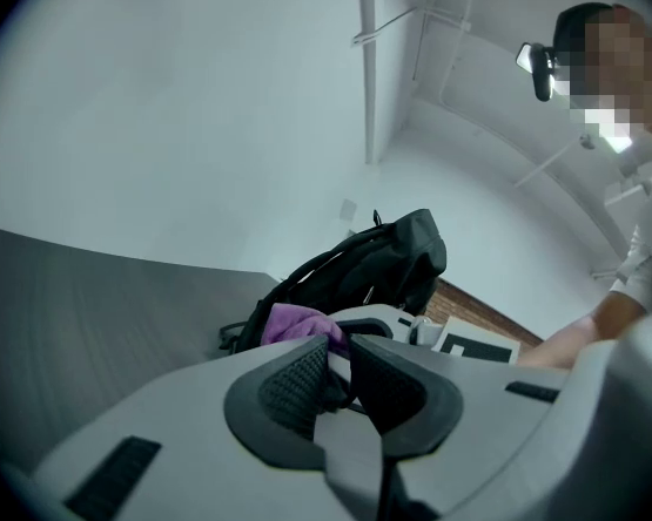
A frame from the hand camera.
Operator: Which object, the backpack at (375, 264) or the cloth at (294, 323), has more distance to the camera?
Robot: The backpack.
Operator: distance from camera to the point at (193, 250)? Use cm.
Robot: 55.6 centimetres.
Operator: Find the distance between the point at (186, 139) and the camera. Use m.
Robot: 0.339 metres.
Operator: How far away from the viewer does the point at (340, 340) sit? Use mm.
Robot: 186 millimetres.
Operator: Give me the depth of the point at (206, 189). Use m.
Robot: 0.485 metres.
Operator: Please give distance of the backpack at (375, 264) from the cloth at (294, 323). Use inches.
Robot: 6.5 inches.
